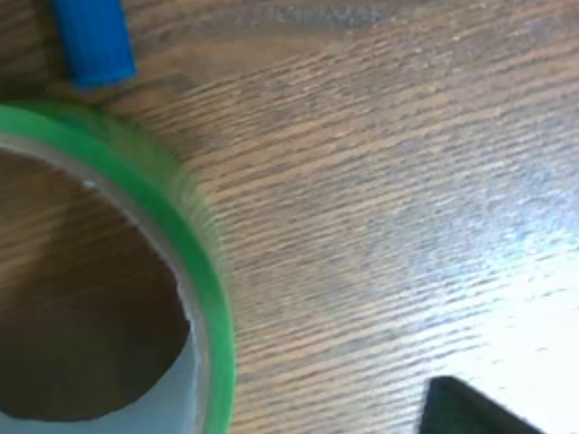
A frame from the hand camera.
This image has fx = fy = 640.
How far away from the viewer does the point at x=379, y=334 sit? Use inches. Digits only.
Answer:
6
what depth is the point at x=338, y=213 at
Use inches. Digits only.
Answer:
6
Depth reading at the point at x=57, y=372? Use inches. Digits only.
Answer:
6
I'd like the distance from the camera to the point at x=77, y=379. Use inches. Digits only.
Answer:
6
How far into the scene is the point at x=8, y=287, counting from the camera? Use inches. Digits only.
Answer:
6
